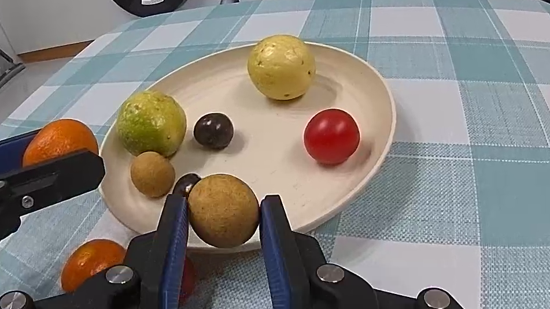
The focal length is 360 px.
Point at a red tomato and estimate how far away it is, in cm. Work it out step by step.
Position in the image: (332, 134)
Edge pixels: (311, 156), (351, 117)
Apparent size = sqrt((351 - 311)**2 + (156 - 117)**2) = 56 px
Physical size ~ 3.1 cm
Distance from the camera = focal length * physical size / apparent size = 360 * 3.1 / 56 = 19.9 cm
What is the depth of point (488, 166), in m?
0.164
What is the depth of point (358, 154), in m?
0.198
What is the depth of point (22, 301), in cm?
6.5
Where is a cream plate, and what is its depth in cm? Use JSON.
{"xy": [268, 155], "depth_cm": 22.3}
